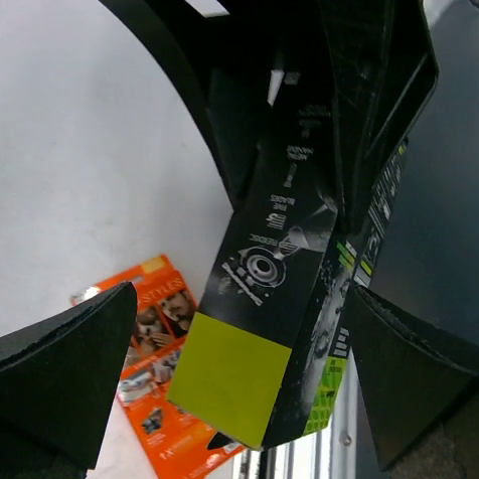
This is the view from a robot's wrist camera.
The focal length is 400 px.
the orange pack at pixel (184, 448) left-right offset (m; use signs: + is right) = -0.057
depth at the orange pack at pixel (184, 448) (m) = 0.344
